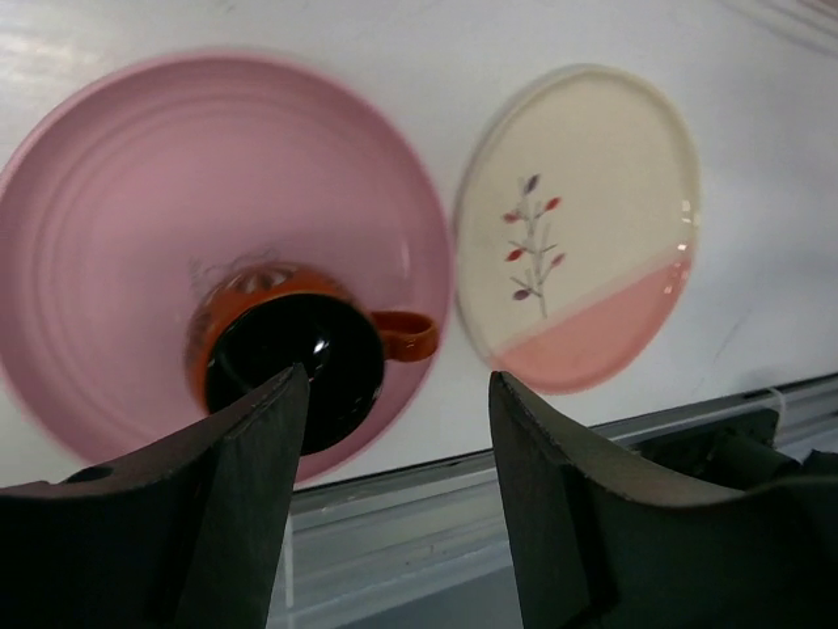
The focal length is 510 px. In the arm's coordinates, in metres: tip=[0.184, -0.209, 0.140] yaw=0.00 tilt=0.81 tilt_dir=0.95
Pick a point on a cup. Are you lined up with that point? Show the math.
Cup: at (275, 315)
Where the gripper would land if it went straight down: (313, 322)
Error right in the image ≈ -0.015 m
Error up in the image ≈ 0.006 m
Image right, in the arm's axes = (cos(yaw), sin(yaw)) = (cos(0.00), sin(0.00)) = (1.000, 0.000)
Image up, in the arm's axes = (-sin(yaw), cos(yaw)) = (0.000, 1.000)
Move = error right × image right + error up × image up = -0.015 × (1.000, 0.000) + 0.006 × (0.000, 1.000) = (-0.015, 0.006) m
Goal = tip + move = (0.184, -0.209) + (-0.015, 0.006) = (0.169, -0.203) m
Distance to move = √((-0.015)² + 0.006²) = 0.016 m
Lined up (within 0.02 m)? 0.016 < 0.02, so yes
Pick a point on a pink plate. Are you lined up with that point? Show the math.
Pink plate: at (197, 164)
Where the gripper would land if it went straight down: (313, 322)
Error right in the image ≈ -0.031 m
Error up in the image ≈ 0.064 m
Image right, in the arm's axes = (cos(yaw), sin(yaw)) = (cos(0.00), sin(0.00)) = (1.000, 0.000)
Image up, in the arm's axes = (-sin(yaw), cos(yaw)) = (0.000, 1.000)
Move = error right × image right + error up × image up = -0.031 × (1.000, 0.000) + 0.064 × (0.000, 1.000) = (-0.031, 0.064) m
Goal = tip + move = (0.184, -0.209) + (-0.031, 0.064) = (0.153, -0.145) m
Distance to move = √((-0.031)² + 0.064²) = 0.071 m
Lined up (within 0.02 m)? 0.071 ≥ 0.02, so no
